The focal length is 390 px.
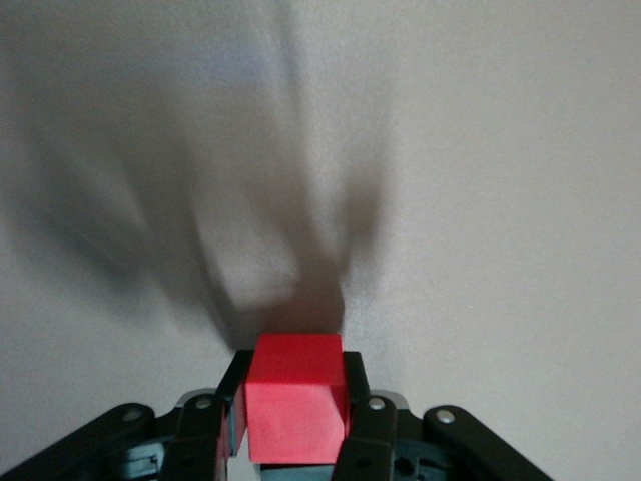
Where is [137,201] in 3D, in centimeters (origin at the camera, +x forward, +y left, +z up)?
(14.0, 6.8, 1.6)

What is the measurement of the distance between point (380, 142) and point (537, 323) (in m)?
0.12

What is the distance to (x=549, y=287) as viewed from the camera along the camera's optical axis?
0.18 m

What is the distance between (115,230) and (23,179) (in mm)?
33

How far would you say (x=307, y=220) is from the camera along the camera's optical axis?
0.498ft

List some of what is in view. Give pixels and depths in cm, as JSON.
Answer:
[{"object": "red cube", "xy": [295, 396], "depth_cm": 12.9}]

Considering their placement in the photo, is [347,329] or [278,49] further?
[347,329]

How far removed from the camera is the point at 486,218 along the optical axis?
0.16m

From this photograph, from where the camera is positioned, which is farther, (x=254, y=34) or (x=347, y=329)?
(x=347, y=329)

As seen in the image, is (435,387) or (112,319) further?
(435,387)

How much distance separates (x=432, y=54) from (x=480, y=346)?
0.13 m

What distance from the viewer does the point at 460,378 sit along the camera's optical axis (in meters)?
0.20

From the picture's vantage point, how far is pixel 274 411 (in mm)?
130

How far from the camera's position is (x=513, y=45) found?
0.441 ft

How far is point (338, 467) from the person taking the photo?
0.08 meters

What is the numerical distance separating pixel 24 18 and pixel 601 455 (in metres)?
0.34

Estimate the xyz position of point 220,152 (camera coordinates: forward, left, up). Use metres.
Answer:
(0.137, 0.036, 0.032)

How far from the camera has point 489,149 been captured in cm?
14.9
